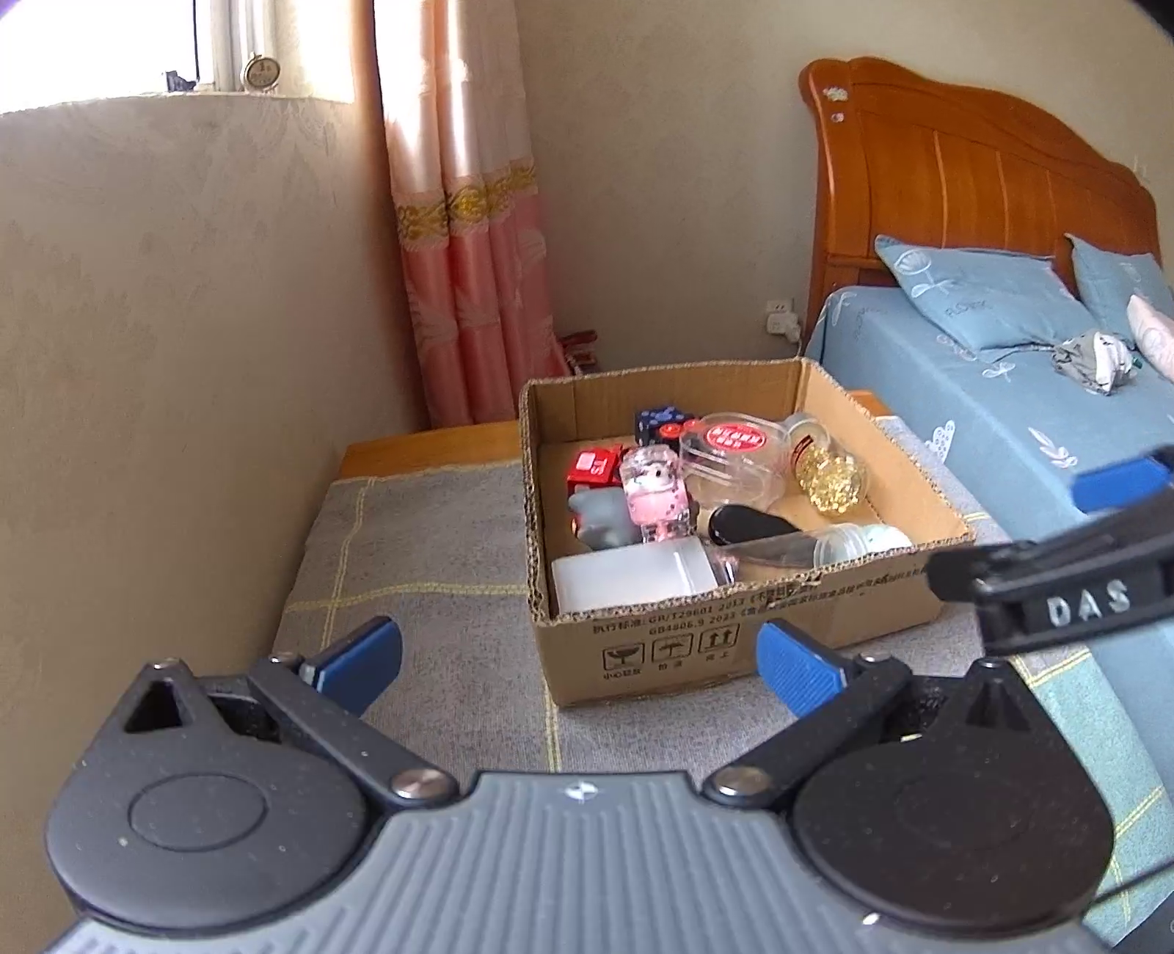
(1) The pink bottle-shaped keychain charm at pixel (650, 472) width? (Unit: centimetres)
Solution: The pink bottle-shaped keychain charm at pixel (650, 472): about 3.4 cm.
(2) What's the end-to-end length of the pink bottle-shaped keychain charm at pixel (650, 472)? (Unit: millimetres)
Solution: Roughly 52 mm.
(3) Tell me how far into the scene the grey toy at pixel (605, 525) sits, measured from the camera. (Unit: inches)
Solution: I'd say 12.2 in.
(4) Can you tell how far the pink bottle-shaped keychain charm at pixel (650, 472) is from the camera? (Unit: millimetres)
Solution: 300 mm.
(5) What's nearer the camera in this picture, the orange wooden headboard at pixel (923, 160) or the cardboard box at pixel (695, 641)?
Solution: The cardboard box sits closer.
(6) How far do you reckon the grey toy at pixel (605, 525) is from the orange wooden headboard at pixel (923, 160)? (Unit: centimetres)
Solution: About 142.8 cm.
